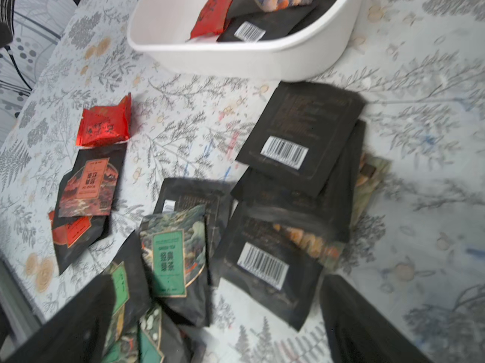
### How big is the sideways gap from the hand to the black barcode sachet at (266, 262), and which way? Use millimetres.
Right 35 millimetres

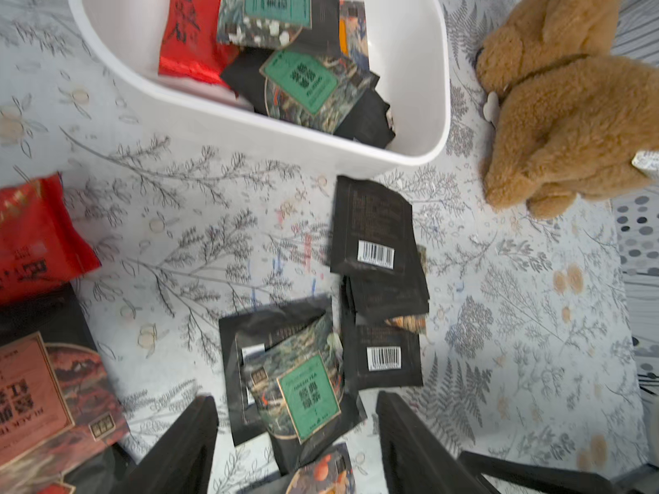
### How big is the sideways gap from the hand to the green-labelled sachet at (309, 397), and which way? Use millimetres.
Right 14 millimetres

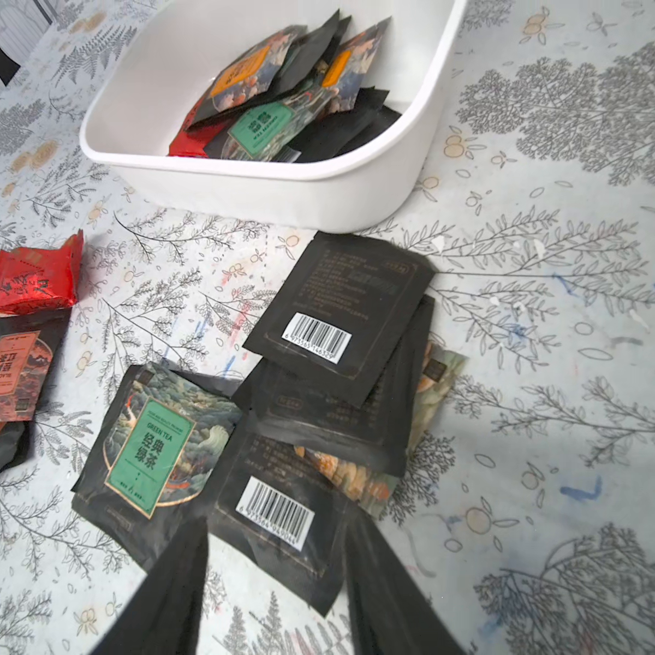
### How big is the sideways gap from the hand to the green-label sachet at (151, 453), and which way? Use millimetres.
Left 71 millimetres

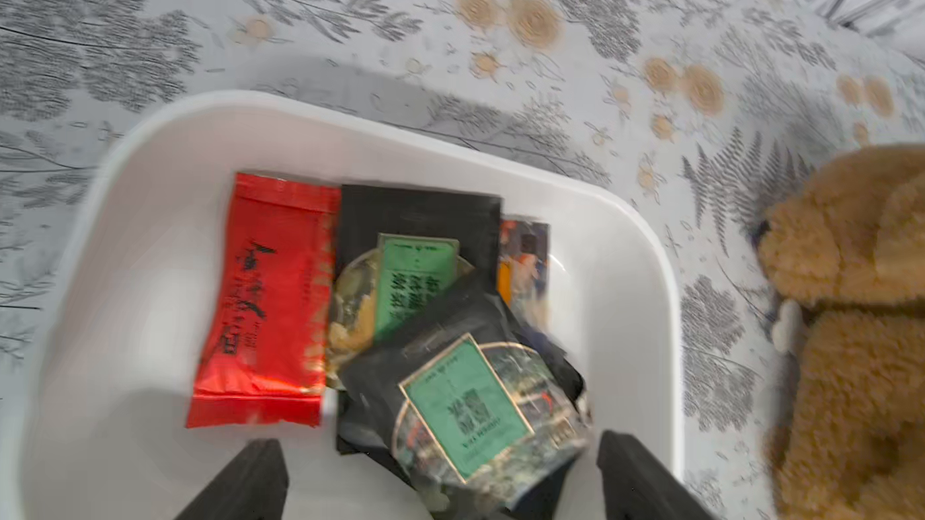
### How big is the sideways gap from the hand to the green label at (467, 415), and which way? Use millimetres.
Right 15 millimetres

